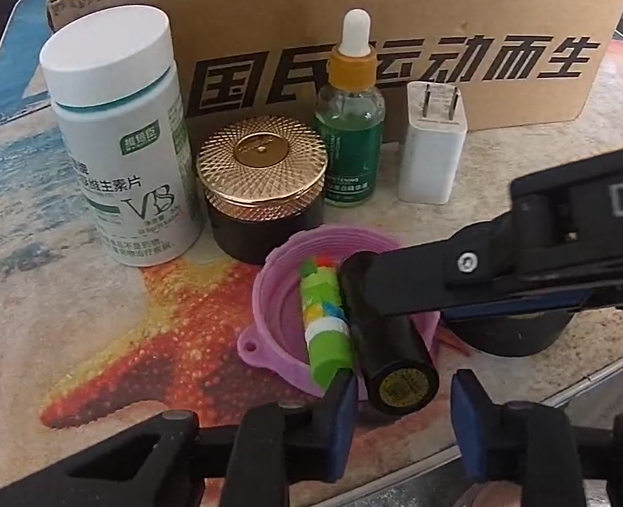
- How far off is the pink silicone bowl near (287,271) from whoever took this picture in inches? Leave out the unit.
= 8.4
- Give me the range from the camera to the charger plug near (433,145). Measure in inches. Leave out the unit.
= 9.5
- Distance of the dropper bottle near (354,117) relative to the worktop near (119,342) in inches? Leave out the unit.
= 5.7
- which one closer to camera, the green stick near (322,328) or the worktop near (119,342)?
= green stick
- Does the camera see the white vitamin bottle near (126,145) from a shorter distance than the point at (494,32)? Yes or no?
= yes
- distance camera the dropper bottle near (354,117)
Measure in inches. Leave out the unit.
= 9.0
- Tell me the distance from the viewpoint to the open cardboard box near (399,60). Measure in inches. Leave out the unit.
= 10.0
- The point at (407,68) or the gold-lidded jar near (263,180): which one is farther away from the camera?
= point at (407,68)
